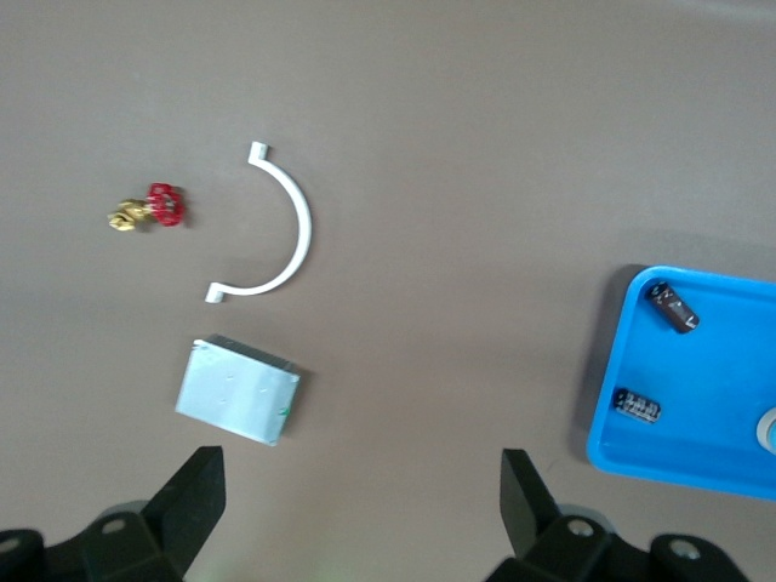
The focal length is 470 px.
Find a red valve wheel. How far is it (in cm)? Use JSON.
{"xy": [165, 200], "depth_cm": 52.9}
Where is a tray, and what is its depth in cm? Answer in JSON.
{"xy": [709, 376], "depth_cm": 58.3}
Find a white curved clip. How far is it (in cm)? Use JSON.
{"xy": [257, 158], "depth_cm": 53.4}
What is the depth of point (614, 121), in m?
0.536
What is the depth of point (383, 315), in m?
0.582
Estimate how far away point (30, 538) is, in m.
0.098
